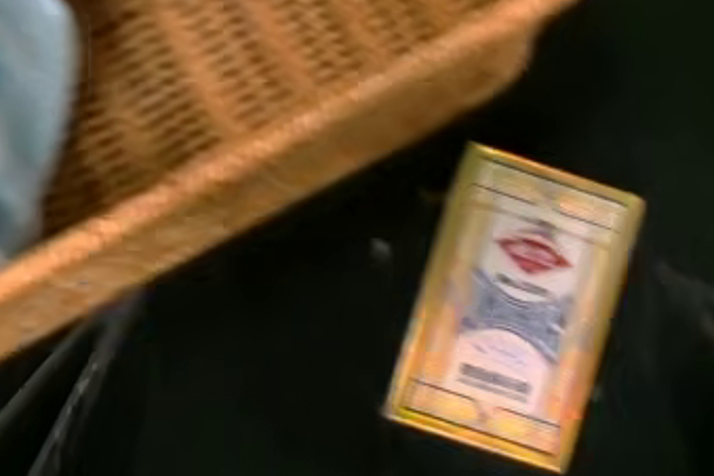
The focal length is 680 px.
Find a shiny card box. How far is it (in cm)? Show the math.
Pixel: (523, 276)
Edges: (474, 445), (557, 171)
Size in pixels = √((557 - 474)² + (445 - 171)²) = 286 px
Actual size ≈ 9.3 cm
Depth = focal length · actual size / size in pixels = 680 · 9.3 / 286 = 22.1 cm
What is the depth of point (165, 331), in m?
0.235
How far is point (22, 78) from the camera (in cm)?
17.8
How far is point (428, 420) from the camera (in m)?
0.218
